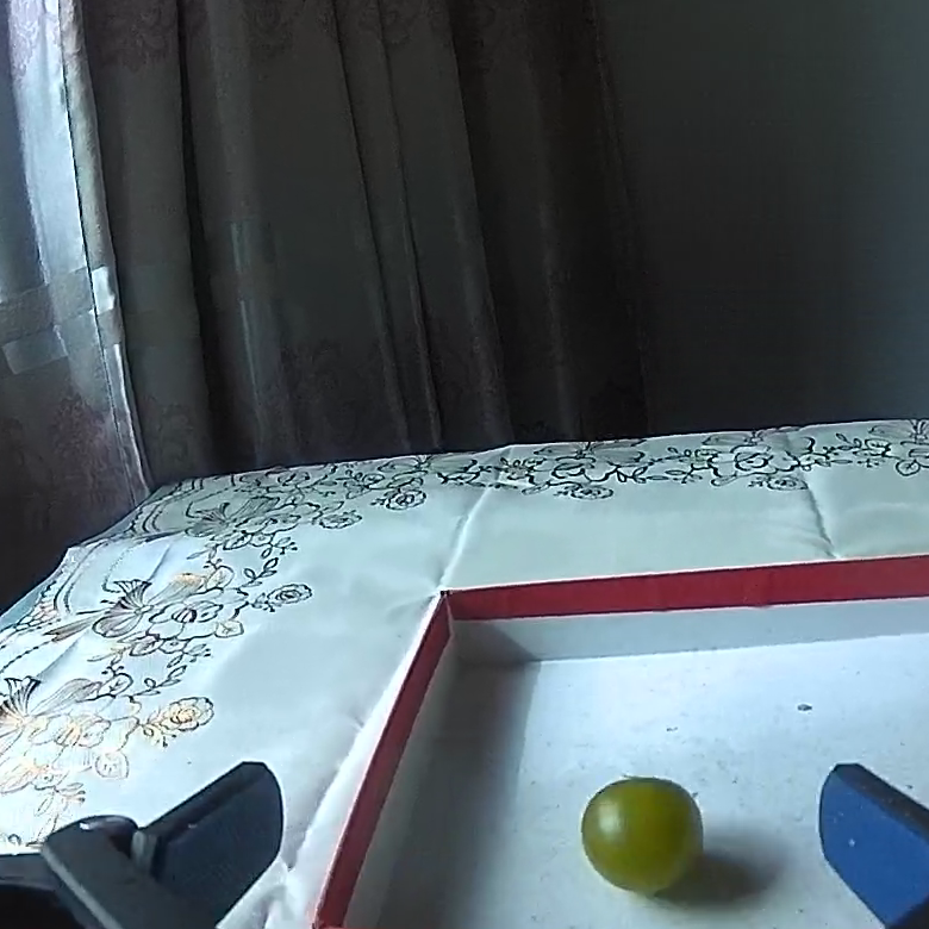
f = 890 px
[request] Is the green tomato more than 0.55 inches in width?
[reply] Yep.
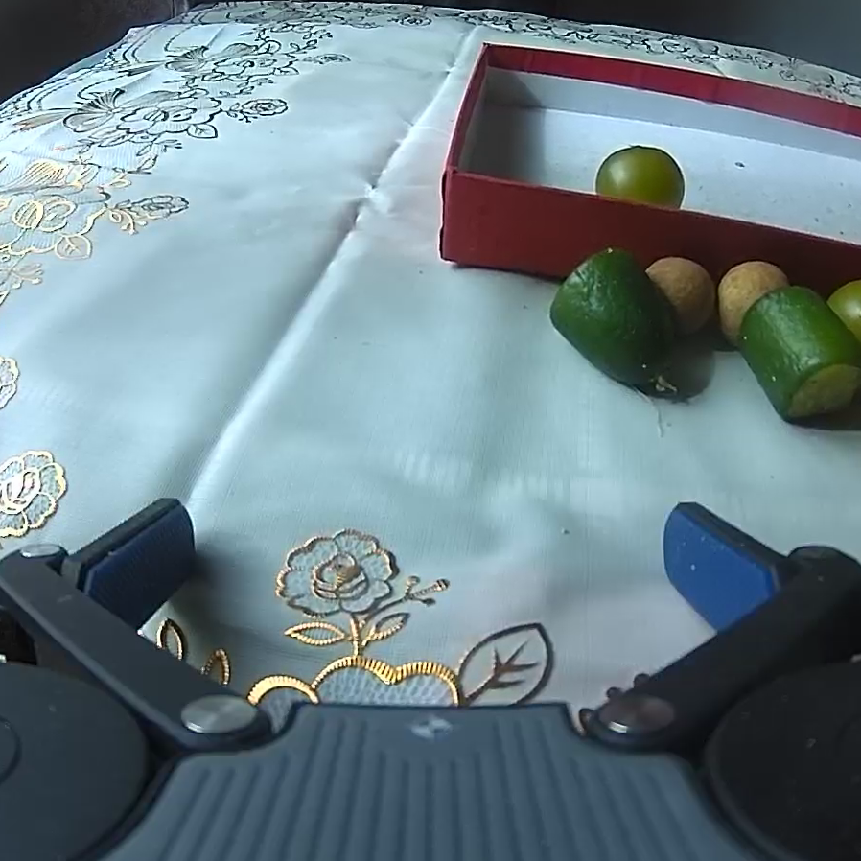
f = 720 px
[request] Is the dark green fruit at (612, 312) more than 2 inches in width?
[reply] Nope.
